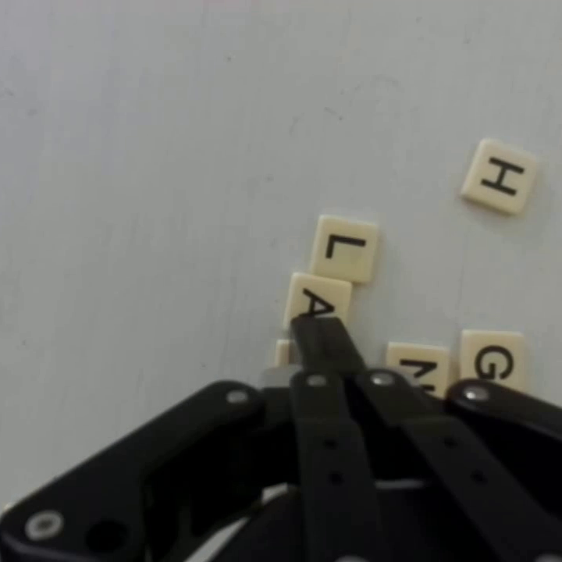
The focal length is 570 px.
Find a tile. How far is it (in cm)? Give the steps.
Location: (503, 165)
Edge pixels: (471, 166), (532, 187)
Size in pixels = √((532 - 471)² + (187 - 166)²) = 65 px
Real size ≈ 2.0 cm
Distance from the camera = focal length × real size / size in pixels = 570 × 2.0 / 65 = 17.5 cm
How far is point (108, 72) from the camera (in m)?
0.180
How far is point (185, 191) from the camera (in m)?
0.180
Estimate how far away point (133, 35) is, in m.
0.179
